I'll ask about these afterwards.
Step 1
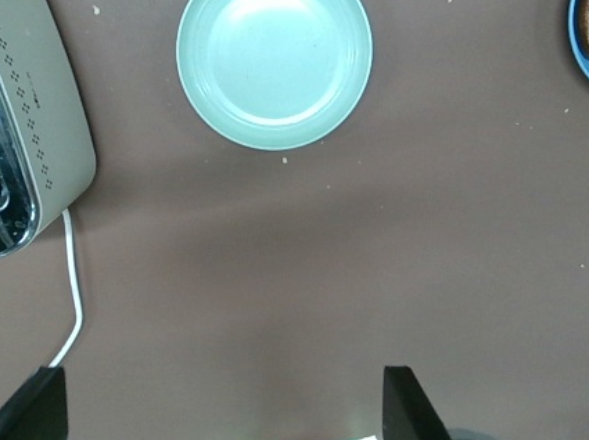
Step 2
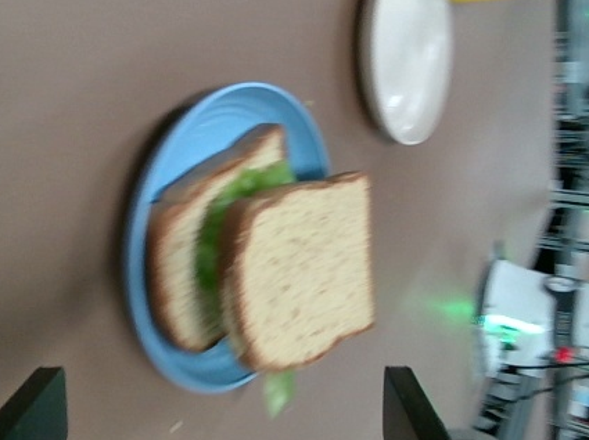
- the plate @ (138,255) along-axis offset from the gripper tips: 125mm
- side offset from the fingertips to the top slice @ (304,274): 37mm right
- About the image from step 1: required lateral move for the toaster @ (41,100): Left
